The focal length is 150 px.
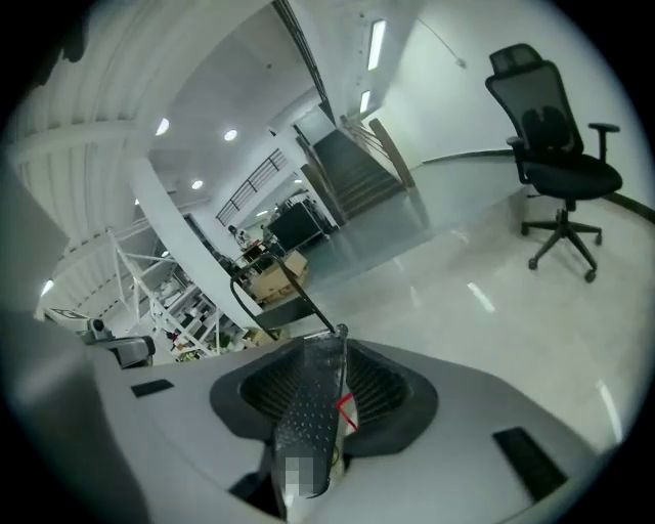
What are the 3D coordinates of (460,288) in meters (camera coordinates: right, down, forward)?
(0.883, 0.154, 0.802)

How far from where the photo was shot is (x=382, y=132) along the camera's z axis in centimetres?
191.7

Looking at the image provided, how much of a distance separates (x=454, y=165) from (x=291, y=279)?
316.3 cm

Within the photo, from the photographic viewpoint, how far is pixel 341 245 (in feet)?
6.480

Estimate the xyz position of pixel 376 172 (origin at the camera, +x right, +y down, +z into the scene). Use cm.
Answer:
(111.7, -194.1, 289.4)

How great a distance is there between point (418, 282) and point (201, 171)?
27.417 feet

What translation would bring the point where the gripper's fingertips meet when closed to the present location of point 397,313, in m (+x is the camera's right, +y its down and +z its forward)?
(0.522, 0.290, 0.878)

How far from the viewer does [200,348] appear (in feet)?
3.684

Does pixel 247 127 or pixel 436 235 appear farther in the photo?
pixel 247 127

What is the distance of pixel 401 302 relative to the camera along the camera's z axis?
103.3 cm

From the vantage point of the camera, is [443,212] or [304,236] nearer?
[443,212]

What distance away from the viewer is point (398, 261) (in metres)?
1.049

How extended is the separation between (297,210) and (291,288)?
4.505 ft

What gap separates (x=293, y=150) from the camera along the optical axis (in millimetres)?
2818

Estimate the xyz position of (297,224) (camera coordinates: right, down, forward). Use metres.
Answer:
(-0.439, -0.672, 2.554)

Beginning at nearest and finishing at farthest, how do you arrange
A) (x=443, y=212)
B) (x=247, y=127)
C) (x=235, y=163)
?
1. (x=443, y=212)
2. (x=247, y=127)
3. (x=235, y=163)

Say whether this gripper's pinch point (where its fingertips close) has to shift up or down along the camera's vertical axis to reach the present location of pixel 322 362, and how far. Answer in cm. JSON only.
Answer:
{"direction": "down", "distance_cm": 52.2}

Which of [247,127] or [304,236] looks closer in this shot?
[304,236]

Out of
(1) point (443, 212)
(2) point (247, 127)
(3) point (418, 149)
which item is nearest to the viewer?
(1) point (443, 212)

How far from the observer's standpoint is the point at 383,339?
89.9 centimetres

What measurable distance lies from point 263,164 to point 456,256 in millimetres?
7673

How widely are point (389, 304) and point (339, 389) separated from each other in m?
0.692

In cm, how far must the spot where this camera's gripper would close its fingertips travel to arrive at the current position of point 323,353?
90.6

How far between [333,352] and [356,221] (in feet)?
6.976

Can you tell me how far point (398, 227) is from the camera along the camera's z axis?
1.382 meters

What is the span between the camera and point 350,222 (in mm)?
2683

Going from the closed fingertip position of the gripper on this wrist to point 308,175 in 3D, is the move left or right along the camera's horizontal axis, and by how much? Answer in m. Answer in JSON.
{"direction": "left", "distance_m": 0.247}
